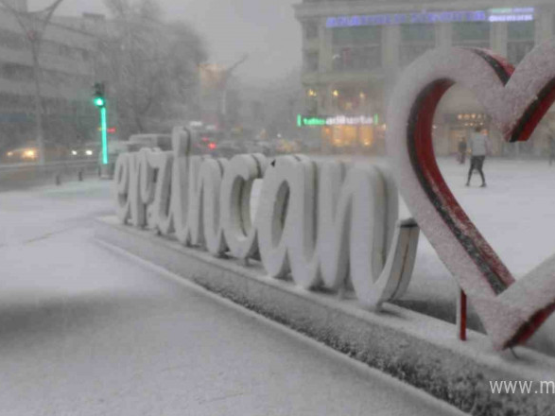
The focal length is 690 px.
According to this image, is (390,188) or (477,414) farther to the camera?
(390,188)

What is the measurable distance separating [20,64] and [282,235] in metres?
46.7

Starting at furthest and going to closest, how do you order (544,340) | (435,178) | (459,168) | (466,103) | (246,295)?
1. (466,103)
2. (459,168)
3. (246,295)
4. (544,340)
5. (435,178)

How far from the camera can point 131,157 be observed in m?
9.33

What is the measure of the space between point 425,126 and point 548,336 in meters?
1.94

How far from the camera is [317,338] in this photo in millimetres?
5031

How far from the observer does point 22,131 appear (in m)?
48.3

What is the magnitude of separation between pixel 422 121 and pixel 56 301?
417 cm

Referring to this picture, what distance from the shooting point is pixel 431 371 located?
12.6 feet

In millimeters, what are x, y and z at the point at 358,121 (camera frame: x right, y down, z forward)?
(5580, -5933, 47193)

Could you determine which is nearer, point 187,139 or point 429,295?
point 429,295

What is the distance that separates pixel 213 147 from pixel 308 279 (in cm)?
3066

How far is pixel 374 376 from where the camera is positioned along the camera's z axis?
4249 mm

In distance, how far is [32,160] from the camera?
44.9m

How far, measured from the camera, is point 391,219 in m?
4.56

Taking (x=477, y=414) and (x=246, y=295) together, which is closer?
(x=477, y=414)

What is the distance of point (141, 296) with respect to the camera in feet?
22.1

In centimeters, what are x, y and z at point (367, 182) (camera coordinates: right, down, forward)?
(59, -16, 452)

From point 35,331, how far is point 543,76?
4326 millimetres

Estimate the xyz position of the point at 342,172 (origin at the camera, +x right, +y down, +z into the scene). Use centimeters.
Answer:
(48, -26, 506)

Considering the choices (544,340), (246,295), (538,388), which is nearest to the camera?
(538,388)

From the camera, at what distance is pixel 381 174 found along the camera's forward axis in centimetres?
458

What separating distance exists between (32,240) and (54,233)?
82cm
